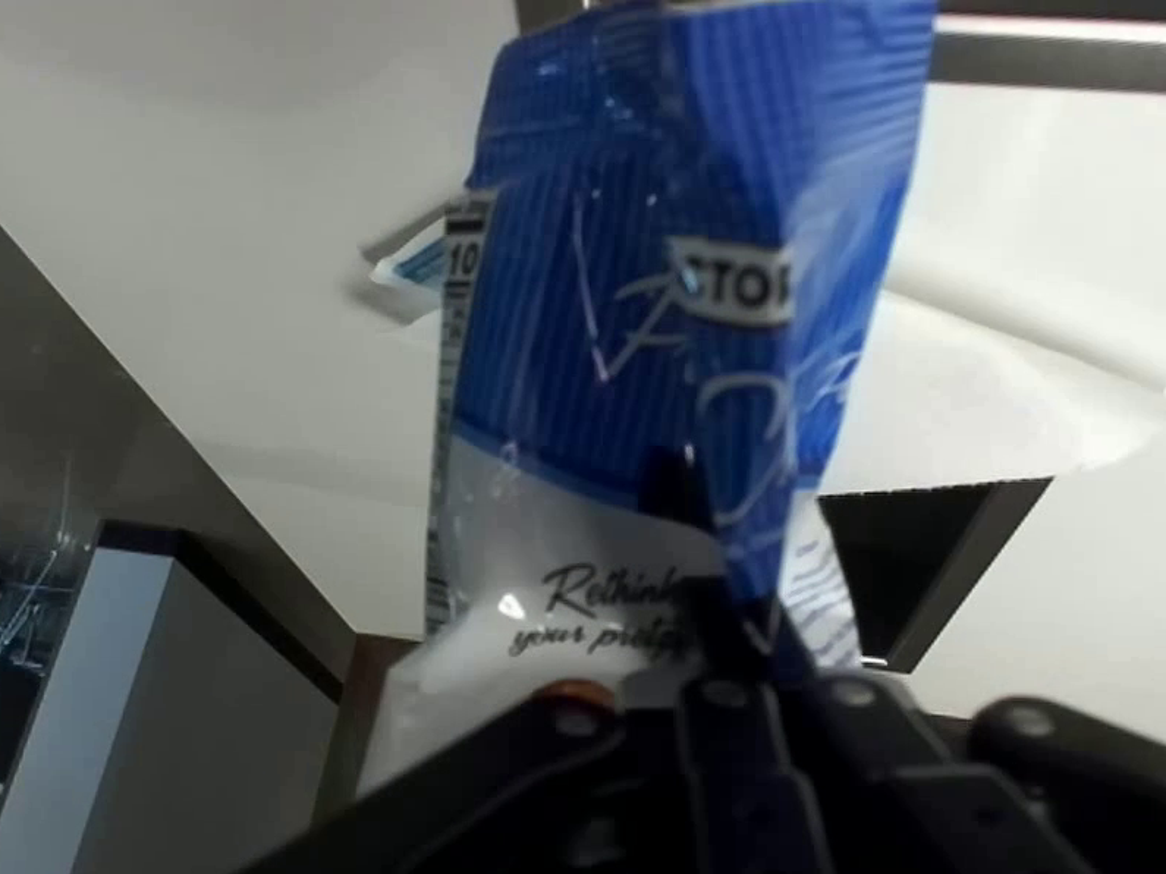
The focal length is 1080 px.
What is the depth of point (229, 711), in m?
3.63
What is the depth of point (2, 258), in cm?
208.7
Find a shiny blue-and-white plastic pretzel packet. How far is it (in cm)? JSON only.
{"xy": [673, 214], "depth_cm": 12.8}
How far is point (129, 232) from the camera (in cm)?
37.1
